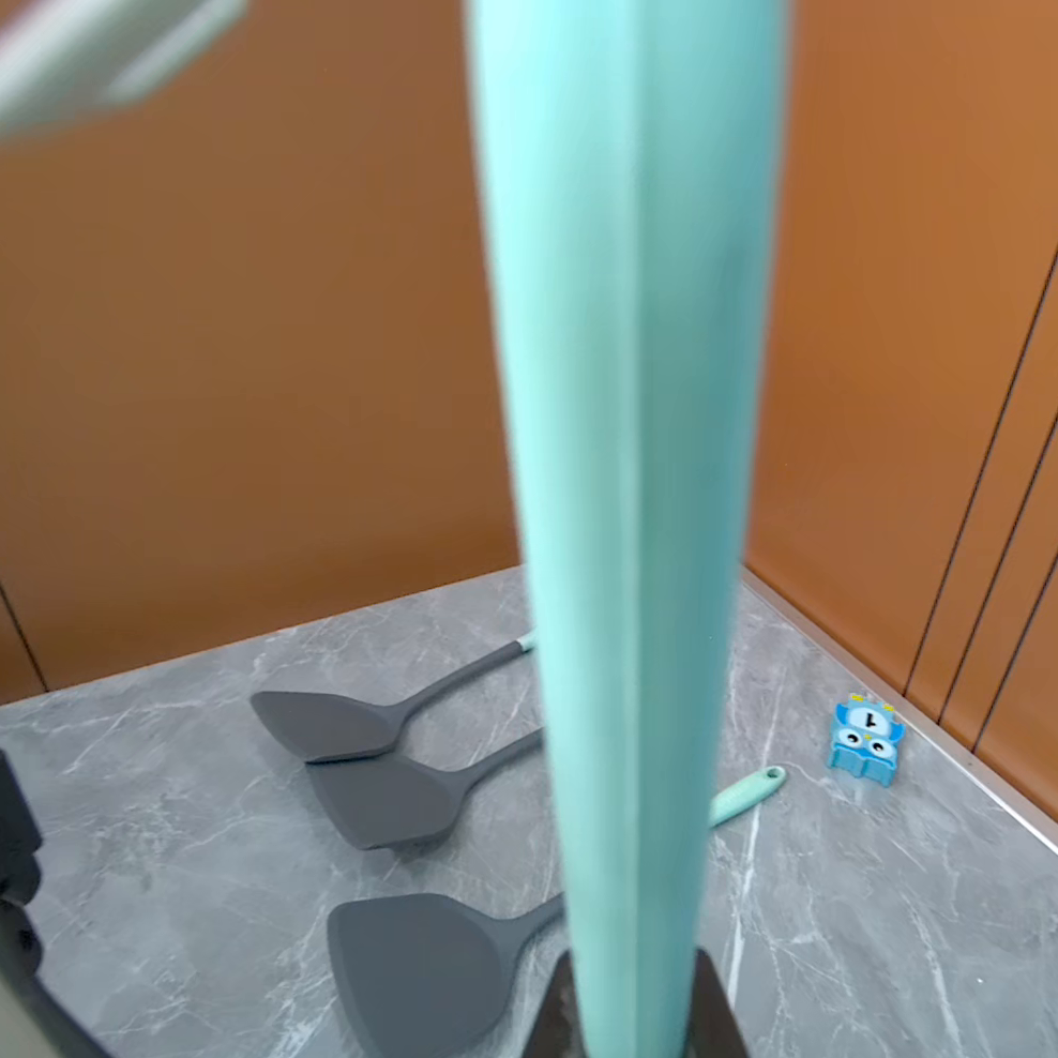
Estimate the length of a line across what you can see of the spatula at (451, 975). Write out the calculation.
Real size ≈ 8.1 cm
Edge pixels: (442, 896), (460, 1051)
Size in the image = √((460 - 442)² + (1051 - 896)²) = 156 px
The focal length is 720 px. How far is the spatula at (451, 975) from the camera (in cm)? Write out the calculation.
Distance from the camera = focal length × real size / size in the image = 720 × 8.1 / 156 = 37.4 cm
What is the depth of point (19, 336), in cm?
48.6
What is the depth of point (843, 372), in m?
0.629
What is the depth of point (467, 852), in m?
0.472
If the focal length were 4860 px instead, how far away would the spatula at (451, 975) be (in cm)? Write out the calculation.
Distance from the camera = focal length × real size / size in the image = 4860 × 8.1 / 156 = 252.3 cm
